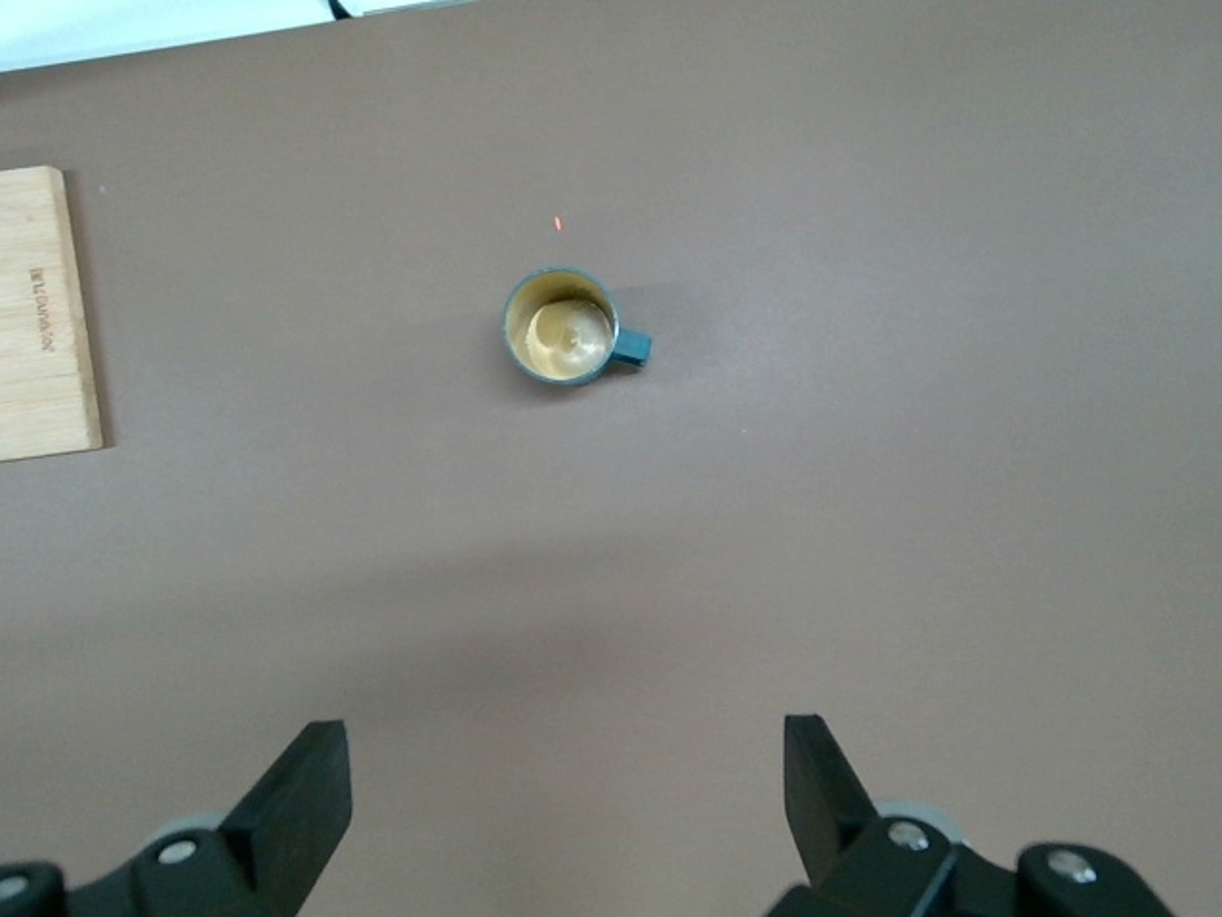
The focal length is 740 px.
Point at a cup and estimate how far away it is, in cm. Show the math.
Pixel: (562, 319)
Edge pixels: (527, 371), (610, 298)
Size in the image = sqrt((610 - 527)^2 + (371 - 298)^2) = 111 px
Real size: about 8.9 cm
Depth = focal length * real size / size in the image = 740 * 8.9 / 111 = 59.3 cm
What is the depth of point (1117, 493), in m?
0.598
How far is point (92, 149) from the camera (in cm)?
61.9
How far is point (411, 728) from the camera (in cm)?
62.9
